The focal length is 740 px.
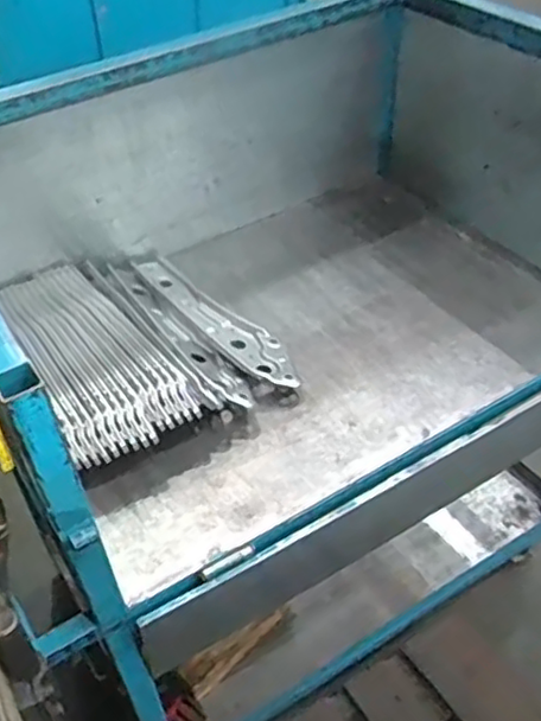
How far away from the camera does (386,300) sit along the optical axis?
1.36 metres

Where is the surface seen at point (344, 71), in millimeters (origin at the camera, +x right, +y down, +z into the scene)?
(152, -601, 1541)

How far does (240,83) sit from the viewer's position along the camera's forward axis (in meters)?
1.44

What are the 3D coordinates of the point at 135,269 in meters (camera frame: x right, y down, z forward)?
(-0.260, -0.174, 1.401)

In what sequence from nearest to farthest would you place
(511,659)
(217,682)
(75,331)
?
1. (75,331)
2. (217,682)
3. (511,659)

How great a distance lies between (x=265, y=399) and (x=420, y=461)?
25.5 centimetres

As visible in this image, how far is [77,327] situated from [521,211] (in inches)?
33.74

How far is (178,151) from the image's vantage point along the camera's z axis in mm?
1397

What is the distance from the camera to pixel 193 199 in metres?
1.45

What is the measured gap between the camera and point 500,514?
1696mm

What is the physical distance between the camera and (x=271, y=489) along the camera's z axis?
104.6 centimetres

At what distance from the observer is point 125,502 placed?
3.453 feet

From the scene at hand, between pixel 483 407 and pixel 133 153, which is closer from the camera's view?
pixel 483 407

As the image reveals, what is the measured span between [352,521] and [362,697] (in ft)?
1.14

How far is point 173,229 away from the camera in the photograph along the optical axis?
4.785 ft

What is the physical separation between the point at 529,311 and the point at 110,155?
798 millimetres

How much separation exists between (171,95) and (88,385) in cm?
61.0

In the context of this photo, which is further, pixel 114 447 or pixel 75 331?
pixel 75 331

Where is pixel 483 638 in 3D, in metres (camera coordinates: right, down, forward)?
(0.443, 0.582, 1.558)

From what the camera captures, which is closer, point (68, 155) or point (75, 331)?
point (75, 331)

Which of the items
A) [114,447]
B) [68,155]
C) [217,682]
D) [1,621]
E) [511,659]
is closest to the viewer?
[1,621]

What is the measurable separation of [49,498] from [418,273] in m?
0.89

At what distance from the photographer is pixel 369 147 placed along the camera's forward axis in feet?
5.36
